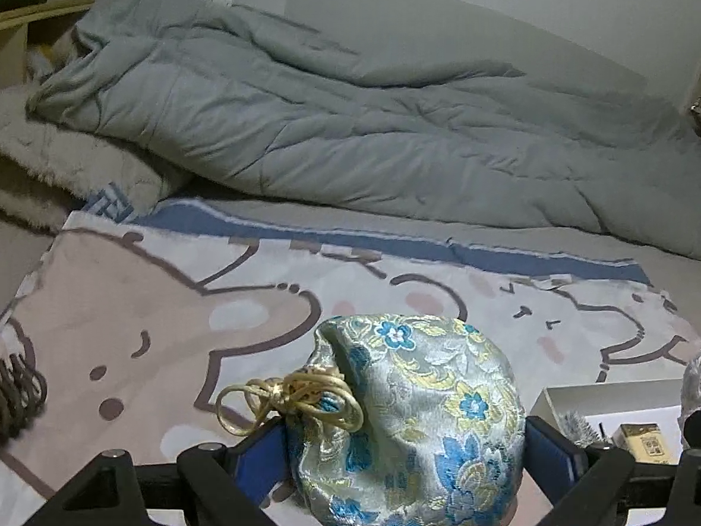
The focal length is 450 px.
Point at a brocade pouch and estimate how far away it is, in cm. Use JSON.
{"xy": [407, 422], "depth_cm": 12.0}
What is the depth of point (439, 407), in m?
0.123
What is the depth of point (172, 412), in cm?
34.5
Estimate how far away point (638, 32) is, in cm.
109.1
